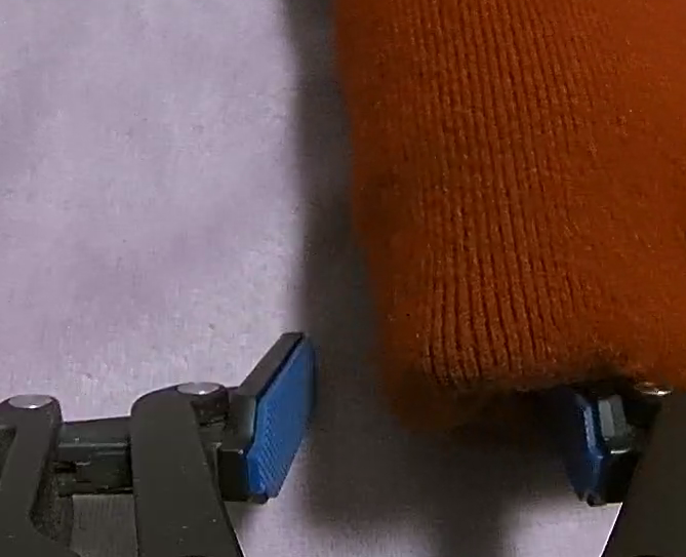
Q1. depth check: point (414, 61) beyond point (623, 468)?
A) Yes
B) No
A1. A

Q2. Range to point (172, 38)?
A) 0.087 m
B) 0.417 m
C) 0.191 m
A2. C

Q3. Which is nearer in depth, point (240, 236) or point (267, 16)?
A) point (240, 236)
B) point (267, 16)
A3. A

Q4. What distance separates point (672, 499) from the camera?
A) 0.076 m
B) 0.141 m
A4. A

